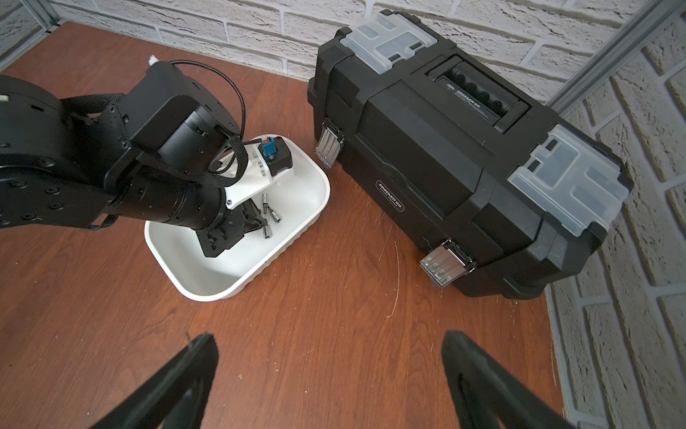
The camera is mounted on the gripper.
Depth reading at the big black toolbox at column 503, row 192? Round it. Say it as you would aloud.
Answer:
Twenty-five centimetres
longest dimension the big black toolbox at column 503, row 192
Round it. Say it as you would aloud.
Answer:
Thirty-seven centimetres
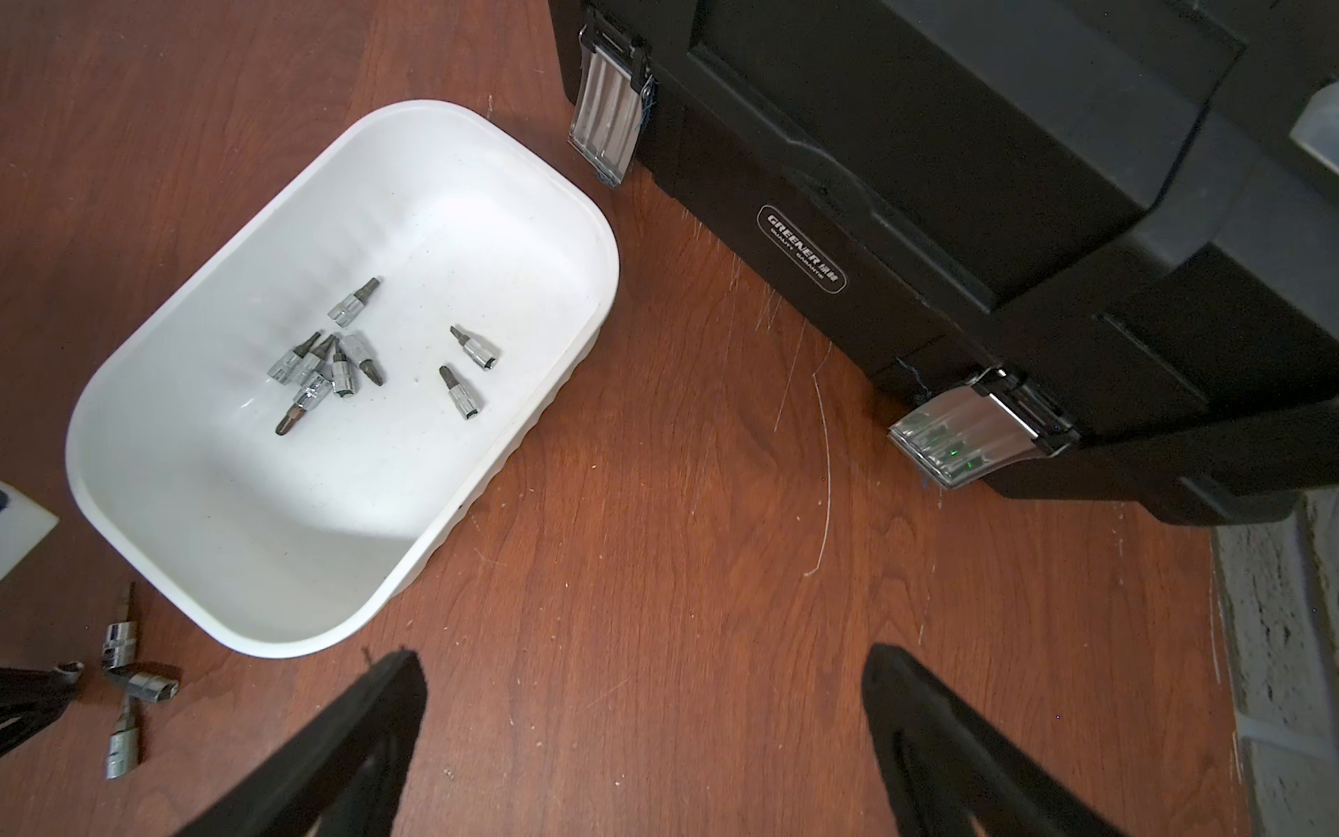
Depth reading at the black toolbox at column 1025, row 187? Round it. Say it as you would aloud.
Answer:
Fifteen centimetres
